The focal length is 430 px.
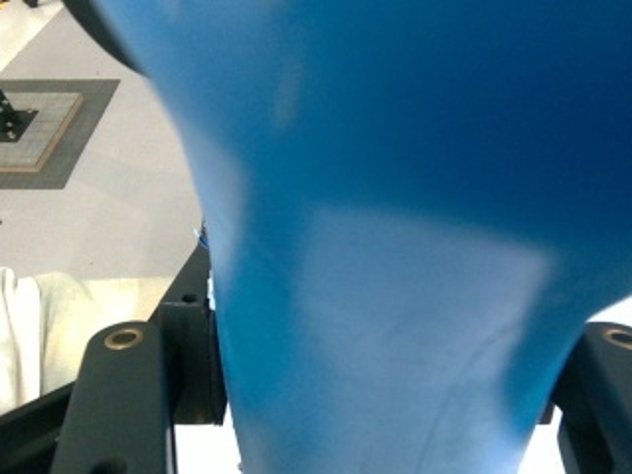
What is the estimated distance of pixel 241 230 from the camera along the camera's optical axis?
0.056 m

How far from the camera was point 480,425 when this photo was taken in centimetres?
7.1

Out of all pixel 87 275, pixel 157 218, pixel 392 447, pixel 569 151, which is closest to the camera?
pixel 569 151

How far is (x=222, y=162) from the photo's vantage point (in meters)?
0.052

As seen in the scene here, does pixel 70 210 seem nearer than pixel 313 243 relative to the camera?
No

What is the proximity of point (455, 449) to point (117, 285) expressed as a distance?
1.459ft

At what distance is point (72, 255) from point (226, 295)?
135.7 centimetres

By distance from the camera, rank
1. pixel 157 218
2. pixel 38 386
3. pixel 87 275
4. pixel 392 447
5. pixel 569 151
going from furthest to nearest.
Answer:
pixel 157 218, pixel 87 275, pixel 38 386, pixel 392 447, pixel 569 151

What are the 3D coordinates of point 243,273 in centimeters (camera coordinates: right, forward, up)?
(-1.0, 6.0, -0.5)

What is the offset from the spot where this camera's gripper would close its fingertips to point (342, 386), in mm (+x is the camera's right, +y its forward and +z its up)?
(-2, -47, -17)

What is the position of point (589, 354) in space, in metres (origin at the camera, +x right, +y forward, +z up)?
(0.043, 0.068, -0.019)

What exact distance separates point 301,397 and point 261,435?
1.7 centimetres

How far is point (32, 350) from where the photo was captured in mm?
379

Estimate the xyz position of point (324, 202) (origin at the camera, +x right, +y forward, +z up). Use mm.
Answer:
(1, 49, 4)

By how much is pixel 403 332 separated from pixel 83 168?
5.471ft

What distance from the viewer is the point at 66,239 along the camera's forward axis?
1272 mm

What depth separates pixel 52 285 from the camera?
16.83 inches

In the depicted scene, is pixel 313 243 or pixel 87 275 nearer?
pixel 313 243

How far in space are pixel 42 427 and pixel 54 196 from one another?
157.7 centimetres

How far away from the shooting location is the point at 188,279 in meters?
0.092

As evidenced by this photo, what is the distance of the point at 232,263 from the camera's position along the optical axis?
61mm

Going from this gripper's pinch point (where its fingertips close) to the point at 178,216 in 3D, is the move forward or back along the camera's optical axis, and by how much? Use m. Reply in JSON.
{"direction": "forward", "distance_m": 1.219}

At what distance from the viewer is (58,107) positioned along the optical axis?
1.728 m

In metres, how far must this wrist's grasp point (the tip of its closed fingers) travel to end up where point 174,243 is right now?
1.216

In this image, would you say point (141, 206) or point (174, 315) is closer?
point (174, 315)

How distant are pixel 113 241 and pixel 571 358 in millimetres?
1357

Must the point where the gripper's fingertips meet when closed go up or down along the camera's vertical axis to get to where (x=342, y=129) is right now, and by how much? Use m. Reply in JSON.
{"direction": "up", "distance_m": 0.017}
